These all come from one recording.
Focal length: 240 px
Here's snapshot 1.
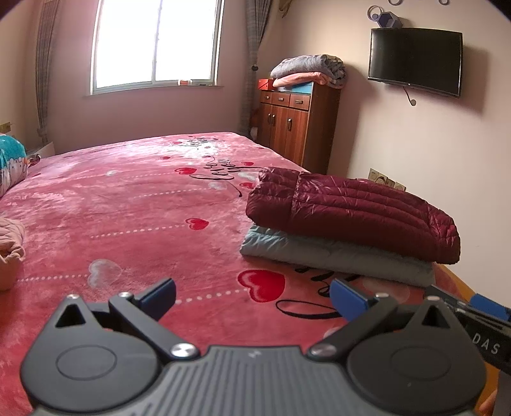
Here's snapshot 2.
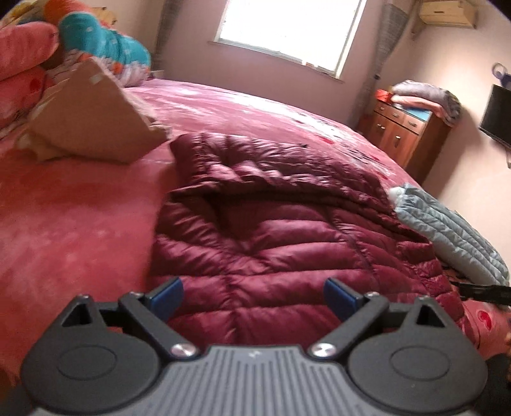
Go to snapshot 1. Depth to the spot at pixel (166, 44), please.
From the lens, the spot at pixel (166, 44) is about 1783 mm away.
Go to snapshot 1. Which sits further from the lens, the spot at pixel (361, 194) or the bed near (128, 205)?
In terms of distance to the camera, between the bed near (128, 205) and the spot at pixel (361, 194) the larger belongs to the bed near (128, 205).
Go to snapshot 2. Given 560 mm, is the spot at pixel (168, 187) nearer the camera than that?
Yes.
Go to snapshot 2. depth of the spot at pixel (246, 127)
Measured from the camera, the spot at pixel (246, 127) is 681 mm away.
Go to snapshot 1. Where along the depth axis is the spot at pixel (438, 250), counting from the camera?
Seen from the camera, the spot at pixel (438, 250) lies at a depth of 365 mm.
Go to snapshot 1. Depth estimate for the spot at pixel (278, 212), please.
From the lens, the spot at pixel (278, 212) is about 417 mm away.
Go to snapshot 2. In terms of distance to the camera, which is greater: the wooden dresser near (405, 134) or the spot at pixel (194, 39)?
Looking at the wooden dresser near (405, 134) and the spot at pixel (194, 39), the one further back is the spot at pixel (194, 39).
